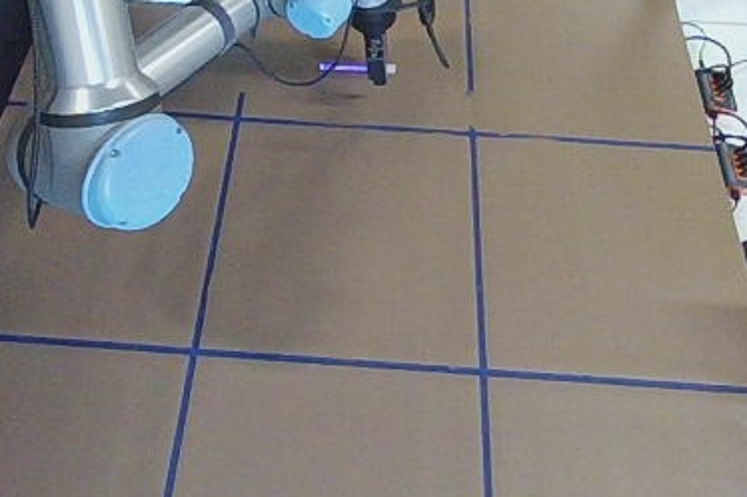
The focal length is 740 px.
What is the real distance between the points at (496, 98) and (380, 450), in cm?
61.8
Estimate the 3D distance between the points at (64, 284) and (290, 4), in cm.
52.7
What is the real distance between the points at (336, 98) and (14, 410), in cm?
67.8
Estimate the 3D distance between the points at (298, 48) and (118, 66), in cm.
68.4
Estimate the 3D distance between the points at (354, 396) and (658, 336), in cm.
43.6
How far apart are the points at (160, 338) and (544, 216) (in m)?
0.603
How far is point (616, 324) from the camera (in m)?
1.048
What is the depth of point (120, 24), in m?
0.681
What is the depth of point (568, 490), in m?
0.924
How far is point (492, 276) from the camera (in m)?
1.087
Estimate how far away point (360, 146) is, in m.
1.222
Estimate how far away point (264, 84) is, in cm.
129.8
